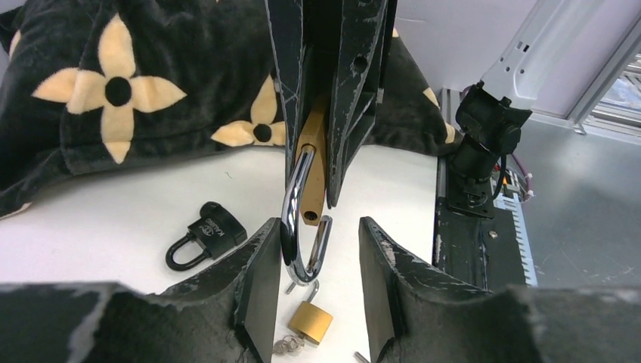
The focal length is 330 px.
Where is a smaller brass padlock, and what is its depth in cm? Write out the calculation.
Pixel: (310, 321)
Opposite edges: (301, 303), (331, 321)
Size in the image = √((331 − 301)² + (321 − 303)²) = 35 px
Physical size ≈ 3.6 cm
Depth = focal length × physical size ÷ size in the image = 330 × 3.6 ÷ 35 = 33.9 cm
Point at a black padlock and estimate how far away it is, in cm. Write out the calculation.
Pixel: (217, 231)
Opposite edges: (176, 270), (231, 215)
Size in the image = √((231 − 176)² + (270 − 215)²) = 78 px
Physical size ≈ 8.5 cm
Depth = focal length × physical size ÷ size in the image = 330 × 8.5 ÷ 78 = 36.0 cm
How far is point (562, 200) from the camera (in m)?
0.53
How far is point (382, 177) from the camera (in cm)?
52.2
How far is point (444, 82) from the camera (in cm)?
77.0
